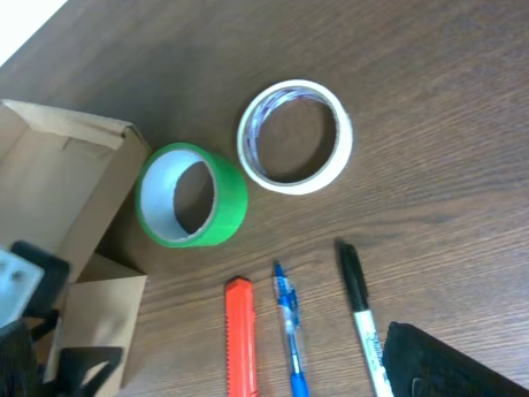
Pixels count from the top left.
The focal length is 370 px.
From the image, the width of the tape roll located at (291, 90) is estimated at 3.6 inches.
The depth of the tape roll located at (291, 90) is 12.2 inches.
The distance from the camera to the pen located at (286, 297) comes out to 12.2 inches.
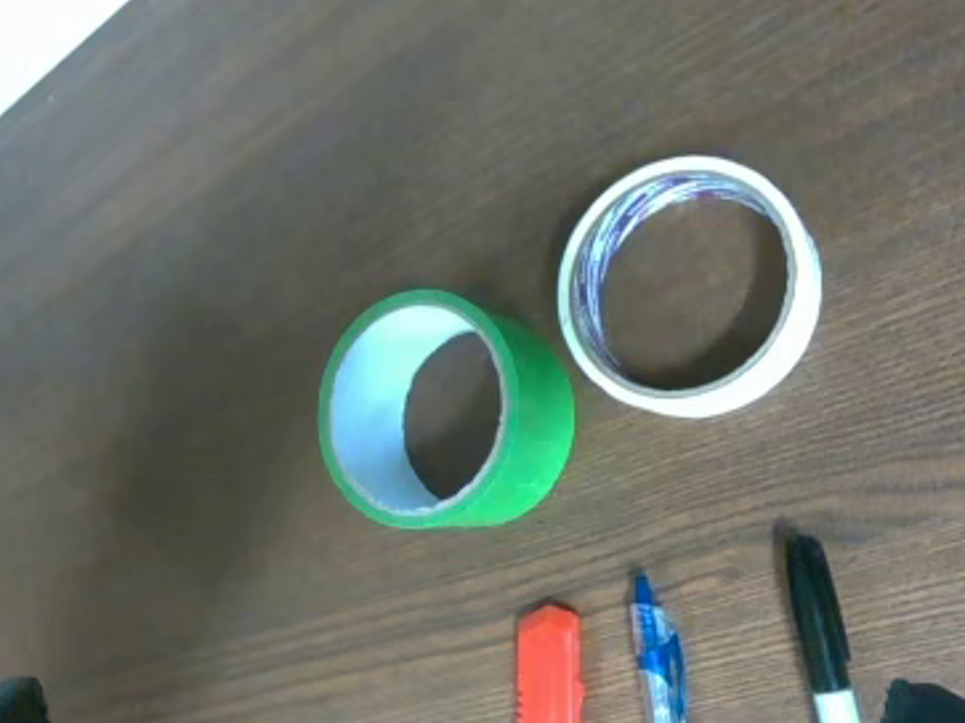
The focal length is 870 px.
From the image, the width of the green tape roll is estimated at 3.9 inches.
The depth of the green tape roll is 13.4 inches.
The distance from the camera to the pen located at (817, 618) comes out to 11.2 inches.
